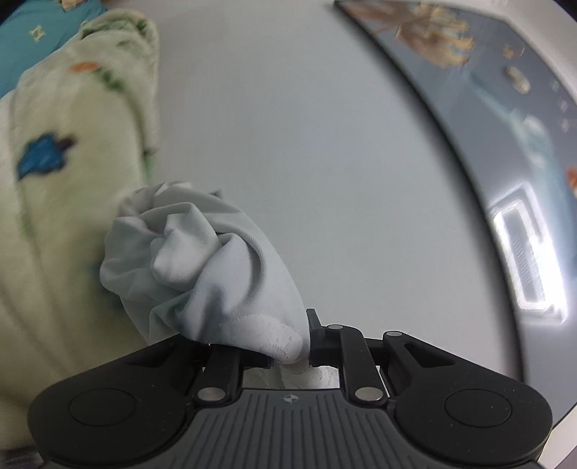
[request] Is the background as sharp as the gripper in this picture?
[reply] No, the background is blurrier than the gripper.
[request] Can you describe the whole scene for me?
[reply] A black gripper reaches across the bottom of the view, with a crumpled piece of pale grey or white cloth at its jaws. On the left is a cream-coloured fabric with colourful patches, and behind everything is a plain pale surface. At the upper right is a dark, glossy panel with a bright reflection on it.
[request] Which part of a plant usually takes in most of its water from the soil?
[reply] The roots
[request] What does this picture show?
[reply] It shows a black gripper at a crumpled pale cloth, beside a cream patterned fabric and in front of a plain light surface.
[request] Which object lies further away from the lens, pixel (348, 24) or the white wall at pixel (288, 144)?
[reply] pixel (348, 24)
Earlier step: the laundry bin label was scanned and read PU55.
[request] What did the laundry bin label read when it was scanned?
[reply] PU55
